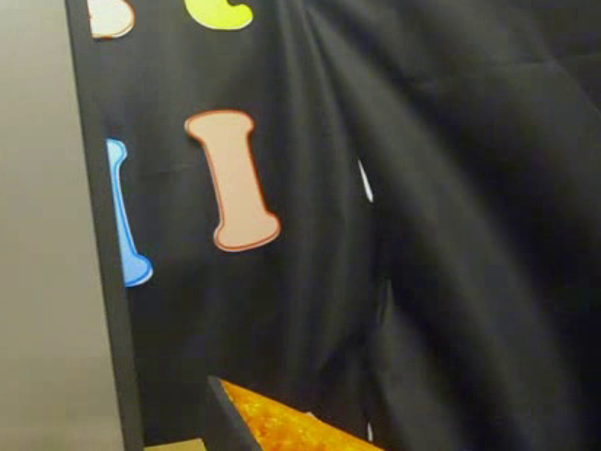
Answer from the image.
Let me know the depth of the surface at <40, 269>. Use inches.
I'd estimate 9.9 inches.

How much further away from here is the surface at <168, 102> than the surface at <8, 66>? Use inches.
The surface at <168, 102> is 23.8 inches farther back.

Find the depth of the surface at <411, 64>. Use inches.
About 34.5 inches from the camera.

